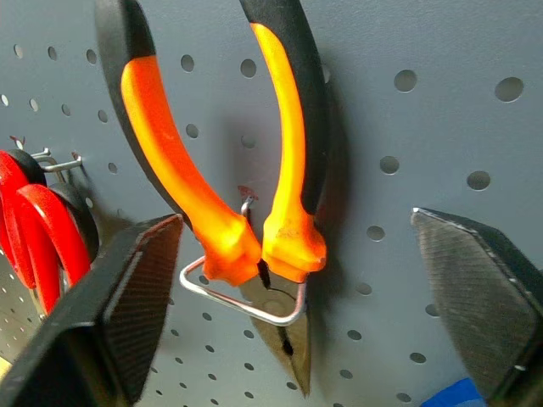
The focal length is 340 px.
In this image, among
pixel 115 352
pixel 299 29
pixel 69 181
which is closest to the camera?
pixel 115 352

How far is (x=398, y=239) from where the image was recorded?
0.13m

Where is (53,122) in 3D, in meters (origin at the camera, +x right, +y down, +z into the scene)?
(-0.115, -0.043, 0.177)

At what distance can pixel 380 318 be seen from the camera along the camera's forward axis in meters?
0.15

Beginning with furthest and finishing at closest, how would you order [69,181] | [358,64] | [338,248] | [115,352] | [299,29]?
[69,181] > [338,248] > [358,64] > [299,29] > [115,352]

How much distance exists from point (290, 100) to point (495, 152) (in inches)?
2.71

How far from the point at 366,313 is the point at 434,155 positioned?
0.08 m

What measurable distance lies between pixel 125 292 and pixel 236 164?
87mm

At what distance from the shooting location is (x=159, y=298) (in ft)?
0.27

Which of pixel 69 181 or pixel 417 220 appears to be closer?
pixel 417 220

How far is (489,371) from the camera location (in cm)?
6.9

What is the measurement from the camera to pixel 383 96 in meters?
0.11

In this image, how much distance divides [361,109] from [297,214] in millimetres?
43

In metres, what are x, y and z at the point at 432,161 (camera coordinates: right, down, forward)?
(0.056, -0.014, 0.112)

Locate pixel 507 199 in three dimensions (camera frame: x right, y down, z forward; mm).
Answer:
(79, -1, 109)

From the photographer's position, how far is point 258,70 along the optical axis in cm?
12.2

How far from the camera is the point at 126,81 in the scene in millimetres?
85

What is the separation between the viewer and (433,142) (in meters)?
0.11

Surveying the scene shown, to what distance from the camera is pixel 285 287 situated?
122 millimetres

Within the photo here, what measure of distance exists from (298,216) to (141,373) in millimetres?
59

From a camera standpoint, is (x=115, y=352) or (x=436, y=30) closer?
(x=115, y=352)

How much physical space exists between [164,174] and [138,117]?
17 millimetres

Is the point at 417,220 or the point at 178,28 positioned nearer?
the point at 417,220
